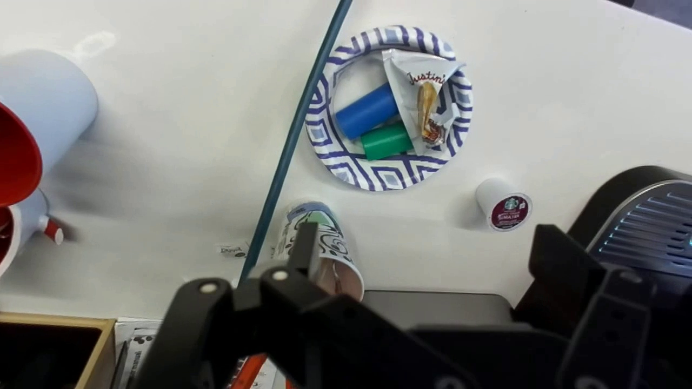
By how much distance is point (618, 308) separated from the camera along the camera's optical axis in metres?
0.093

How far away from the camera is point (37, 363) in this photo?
0.441 meters

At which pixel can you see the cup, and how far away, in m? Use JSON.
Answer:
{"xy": [335, 237], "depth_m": 0.363}

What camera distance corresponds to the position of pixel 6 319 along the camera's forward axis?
1.450ft

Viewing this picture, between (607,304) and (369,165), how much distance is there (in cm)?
30.4

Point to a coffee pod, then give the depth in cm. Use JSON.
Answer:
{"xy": [503, 207], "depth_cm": 40.7}

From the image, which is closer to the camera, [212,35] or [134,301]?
[212,35]

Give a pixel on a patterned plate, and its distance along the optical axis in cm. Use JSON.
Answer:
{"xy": [389, 175], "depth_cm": 38.8}

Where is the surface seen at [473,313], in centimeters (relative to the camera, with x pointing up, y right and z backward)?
(-14.8, 15.7, -50.0)

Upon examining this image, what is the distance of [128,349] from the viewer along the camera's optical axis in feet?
1.568

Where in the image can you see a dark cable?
(292, 135)

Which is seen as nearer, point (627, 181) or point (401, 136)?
point (401, 136)

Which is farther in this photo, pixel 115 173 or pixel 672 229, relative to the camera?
pixel 672 229

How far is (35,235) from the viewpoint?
403 mm

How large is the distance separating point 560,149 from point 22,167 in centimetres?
48.2

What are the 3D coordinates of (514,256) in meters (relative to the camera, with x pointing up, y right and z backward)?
(-0.078, 0.212, -0.507)

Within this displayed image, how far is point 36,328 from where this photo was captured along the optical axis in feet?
1.480

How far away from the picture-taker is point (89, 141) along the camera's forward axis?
1.186 ft

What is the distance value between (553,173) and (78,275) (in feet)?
1.763

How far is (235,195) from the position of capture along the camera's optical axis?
409 millimetres

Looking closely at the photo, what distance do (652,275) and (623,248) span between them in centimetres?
7.6
